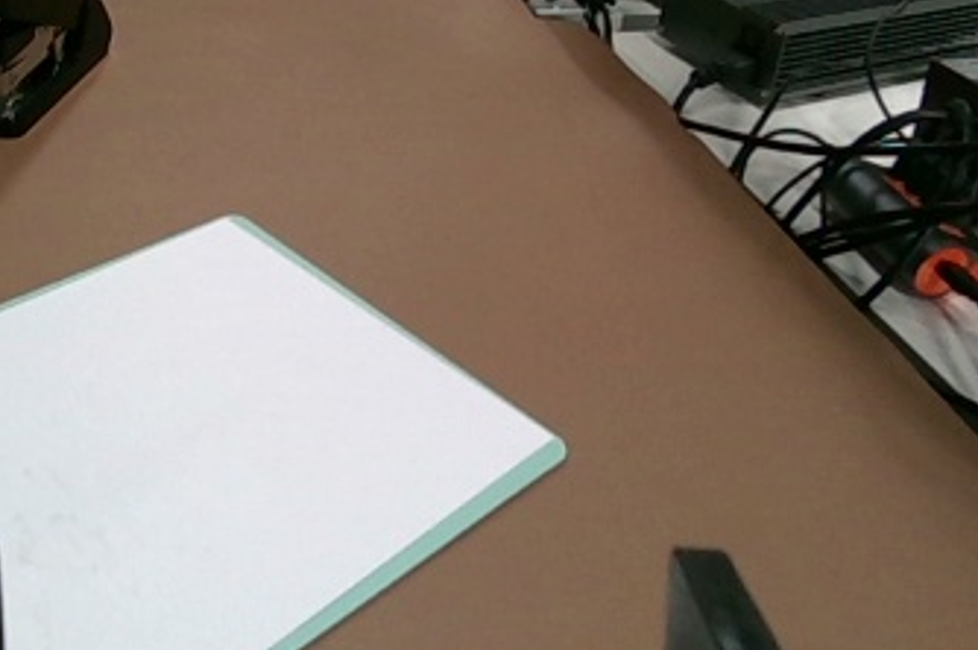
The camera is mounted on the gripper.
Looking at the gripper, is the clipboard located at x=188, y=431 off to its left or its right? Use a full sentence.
The clipboard located at x=188, y=431 lies to the gripper's left.
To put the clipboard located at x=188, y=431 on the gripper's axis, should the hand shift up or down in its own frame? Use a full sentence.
You'd move down.
